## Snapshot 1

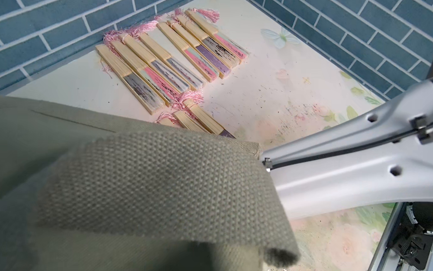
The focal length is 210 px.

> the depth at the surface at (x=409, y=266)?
Looks like 0.357m.
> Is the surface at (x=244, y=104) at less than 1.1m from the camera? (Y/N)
Y
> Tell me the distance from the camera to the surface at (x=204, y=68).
Roughly 0.519m.
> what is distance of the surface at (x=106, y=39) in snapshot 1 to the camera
The depth is 0.526m.
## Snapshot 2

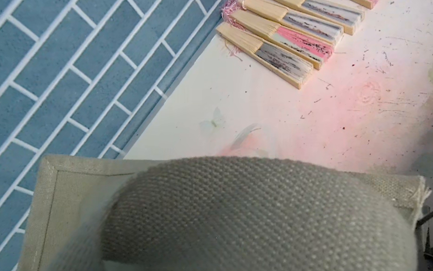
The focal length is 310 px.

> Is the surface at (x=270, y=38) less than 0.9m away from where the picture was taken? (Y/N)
Y
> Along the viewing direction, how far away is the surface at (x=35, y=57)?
Roughly 0.488m.
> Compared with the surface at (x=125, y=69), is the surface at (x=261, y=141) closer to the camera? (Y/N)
Y
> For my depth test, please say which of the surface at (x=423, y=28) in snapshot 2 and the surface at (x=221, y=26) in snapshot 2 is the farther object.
The surface at (x=221, y=26) in snapshot 2 is deeper.
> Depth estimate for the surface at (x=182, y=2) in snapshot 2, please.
Depth: 0.573m.
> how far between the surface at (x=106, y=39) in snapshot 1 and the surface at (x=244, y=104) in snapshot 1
It's about 0.336m.
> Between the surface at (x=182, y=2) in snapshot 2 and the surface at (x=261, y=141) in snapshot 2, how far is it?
Estimated: 0.261m.
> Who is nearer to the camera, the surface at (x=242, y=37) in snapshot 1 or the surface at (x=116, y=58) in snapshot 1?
It's the surface at (x=116, y=58) in snapshot 1.
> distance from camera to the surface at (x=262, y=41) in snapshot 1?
0.612m from the camera.
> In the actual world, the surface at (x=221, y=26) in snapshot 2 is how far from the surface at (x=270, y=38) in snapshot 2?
roughly 0.106m
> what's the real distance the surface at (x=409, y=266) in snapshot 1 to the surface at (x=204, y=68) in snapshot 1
Around 0.571m.
